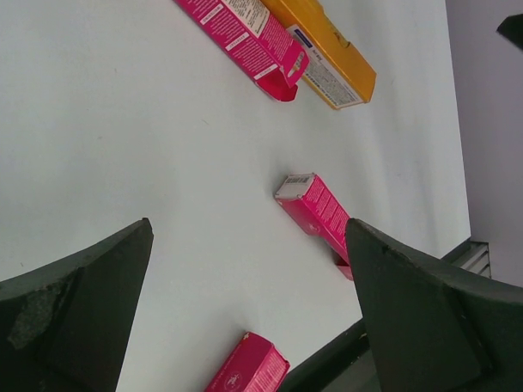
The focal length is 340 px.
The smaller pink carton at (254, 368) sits 17.6 centimetres from the gripper's fingertips.
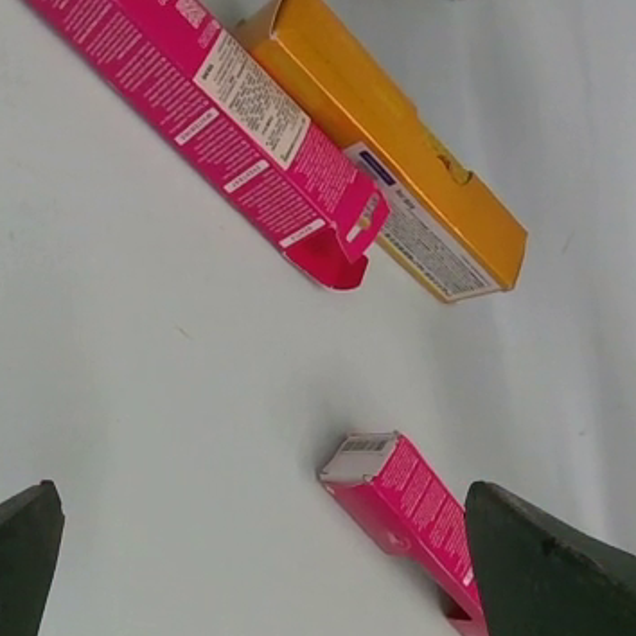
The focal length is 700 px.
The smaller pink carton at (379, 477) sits 18.5 centimetres from the gripper's fingertips.
